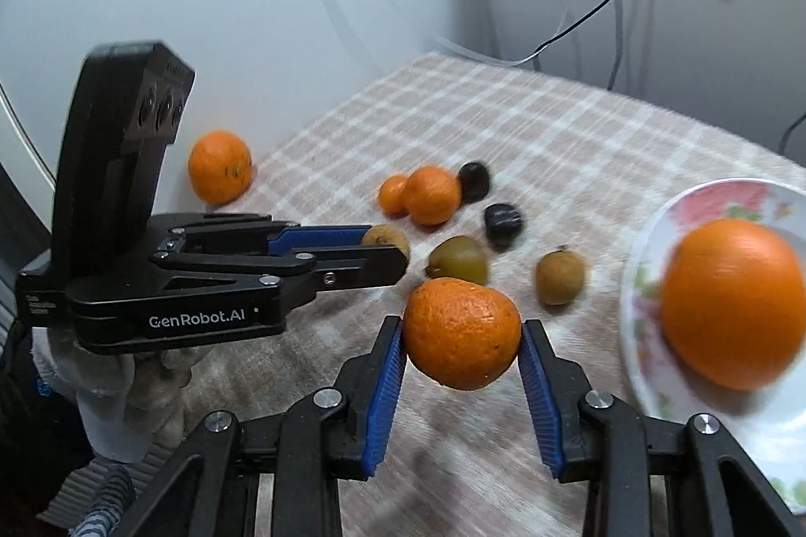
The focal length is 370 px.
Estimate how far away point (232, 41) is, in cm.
29.4
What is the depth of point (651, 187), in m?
0.224
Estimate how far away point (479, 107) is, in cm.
33.3
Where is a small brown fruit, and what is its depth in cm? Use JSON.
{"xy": [560, 271], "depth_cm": 17.3}
